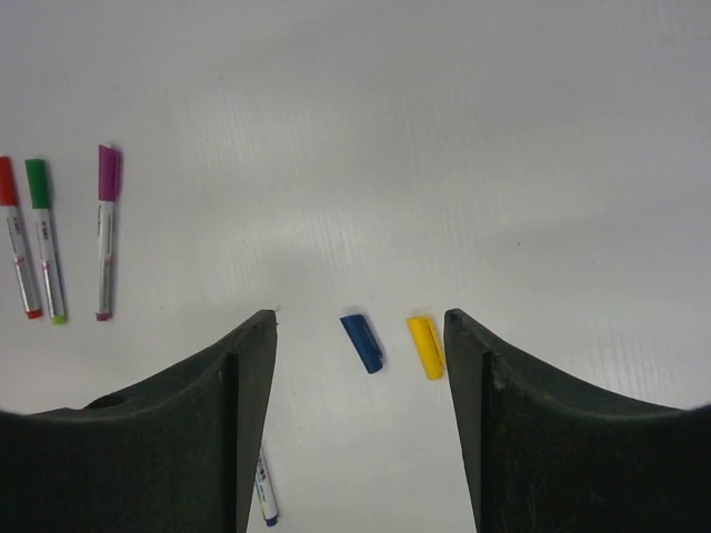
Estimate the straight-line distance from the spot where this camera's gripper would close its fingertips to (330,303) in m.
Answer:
0.149

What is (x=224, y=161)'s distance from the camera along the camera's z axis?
307mm

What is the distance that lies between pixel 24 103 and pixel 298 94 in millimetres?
253

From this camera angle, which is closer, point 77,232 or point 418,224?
point 418,224

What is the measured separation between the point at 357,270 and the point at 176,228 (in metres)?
0.147

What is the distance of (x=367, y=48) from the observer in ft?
0.867

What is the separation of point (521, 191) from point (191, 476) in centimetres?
22.6

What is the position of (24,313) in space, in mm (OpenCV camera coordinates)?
(-310, 38, 395)

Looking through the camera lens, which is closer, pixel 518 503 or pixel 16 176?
pixel 518 503

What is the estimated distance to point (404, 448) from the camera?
29.5cm

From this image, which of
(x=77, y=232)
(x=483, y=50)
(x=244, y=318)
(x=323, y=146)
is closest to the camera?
(x=483, y=50)

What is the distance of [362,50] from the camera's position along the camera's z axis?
10.45 inches

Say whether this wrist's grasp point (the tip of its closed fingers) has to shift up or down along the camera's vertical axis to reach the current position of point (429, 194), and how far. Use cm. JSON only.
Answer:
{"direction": "up", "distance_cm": 6.3}

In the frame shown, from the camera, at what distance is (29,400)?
0.411m

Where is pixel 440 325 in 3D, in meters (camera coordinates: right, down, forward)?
(0.049, 0.034, 0.275)

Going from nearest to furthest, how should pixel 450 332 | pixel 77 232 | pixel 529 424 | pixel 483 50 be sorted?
pixel 529 424 → pixel 450 332 → pixel 483 50 → pixel 77 232

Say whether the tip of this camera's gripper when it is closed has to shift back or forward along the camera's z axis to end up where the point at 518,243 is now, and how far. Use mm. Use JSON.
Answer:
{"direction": "forward", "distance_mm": 104}

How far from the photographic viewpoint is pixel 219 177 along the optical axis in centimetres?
31.0

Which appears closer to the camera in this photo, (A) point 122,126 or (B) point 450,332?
(B) point 450,332

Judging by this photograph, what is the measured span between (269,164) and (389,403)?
0.593 feet

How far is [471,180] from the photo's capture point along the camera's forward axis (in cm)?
25.6

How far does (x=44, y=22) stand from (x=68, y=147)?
96 millimetres

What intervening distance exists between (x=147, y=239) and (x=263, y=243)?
0.104 meters

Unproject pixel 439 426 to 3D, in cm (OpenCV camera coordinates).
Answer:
(5.0, 10.1, 28.5)

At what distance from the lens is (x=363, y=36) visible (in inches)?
10.39

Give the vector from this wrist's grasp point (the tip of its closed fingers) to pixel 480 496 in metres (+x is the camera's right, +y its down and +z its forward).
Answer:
(0.030, 0.039, -0.044)

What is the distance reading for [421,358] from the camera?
27.5cm
